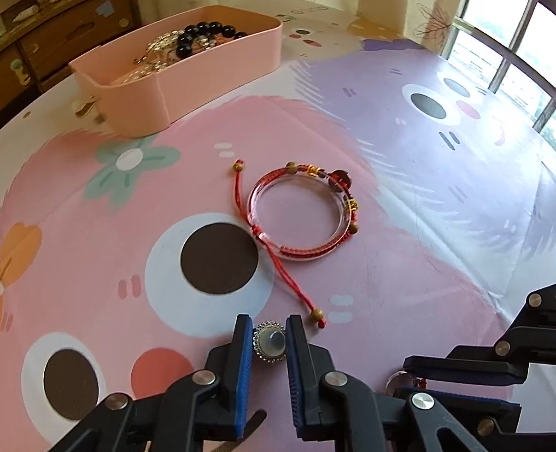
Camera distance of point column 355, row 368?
120mm
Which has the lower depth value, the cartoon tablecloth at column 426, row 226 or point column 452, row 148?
The cartoon tablecloth at column 426, row 226
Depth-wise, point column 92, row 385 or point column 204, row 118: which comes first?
Point column 92, row 385
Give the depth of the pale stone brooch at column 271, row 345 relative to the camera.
118mm
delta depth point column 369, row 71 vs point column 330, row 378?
184mm
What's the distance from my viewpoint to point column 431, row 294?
140mm
